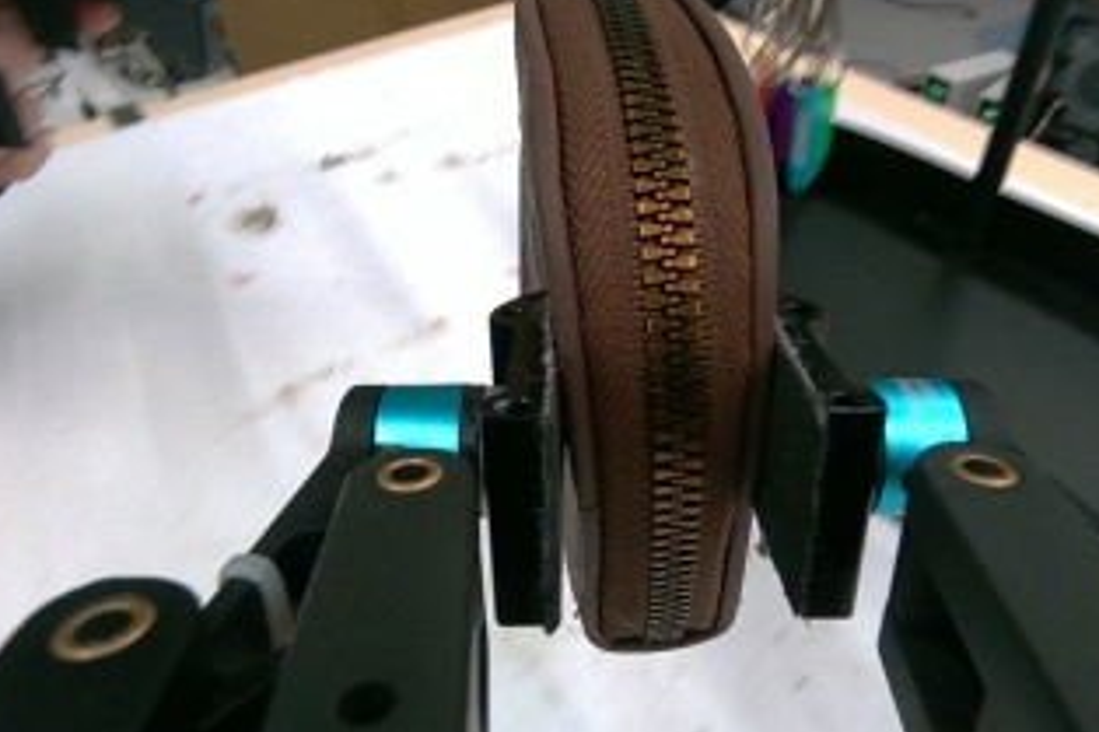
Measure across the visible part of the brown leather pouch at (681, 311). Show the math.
True size ~ 2.7 cm
Endpoints: (552, 315), (772, 309)
Size in the image = sqrt((772 - 552)**2 + (315 - 309)**2) = 220 px
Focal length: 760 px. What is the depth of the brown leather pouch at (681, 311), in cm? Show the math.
Distance from the camera = focal length * true size / size in the image = 760 * 2.7 / 220 = 9.3 cm
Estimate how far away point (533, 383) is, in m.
0.09
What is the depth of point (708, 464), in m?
0.10
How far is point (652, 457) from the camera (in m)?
0.10
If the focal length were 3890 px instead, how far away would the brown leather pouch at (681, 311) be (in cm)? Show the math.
Distance from the camera = focal length * true size / size in the image = 3890 * 2.7 / 220 = 47.7 cm
